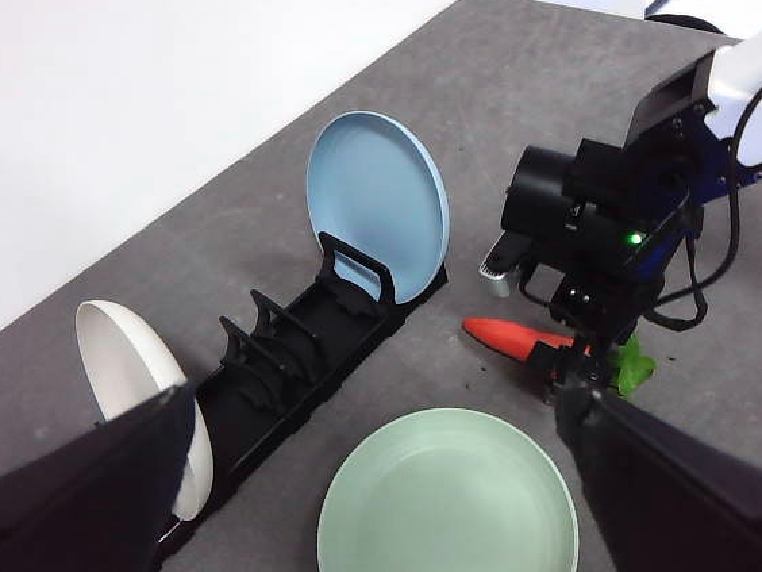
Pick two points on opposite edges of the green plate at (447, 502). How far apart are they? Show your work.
Actual span ≈ 19.5 cm
Edges: (324, 502), (572, 502)
Span in the image = 572 - 324 = 248 px
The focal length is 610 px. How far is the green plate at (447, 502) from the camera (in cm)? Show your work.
Depth = focal length · actual span / span in the image = 610 · 19.5 / 248 = 48.0 cm
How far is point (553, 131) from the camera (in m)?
0.785
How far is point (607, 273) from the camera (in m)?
0.411
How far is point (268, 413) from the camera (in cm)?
59.6
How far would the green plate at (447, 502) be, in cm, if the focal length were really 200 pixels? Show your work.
Depth = focal length · actual span / span in the image = 200 · 19.5 / 248 = 15.7 cm
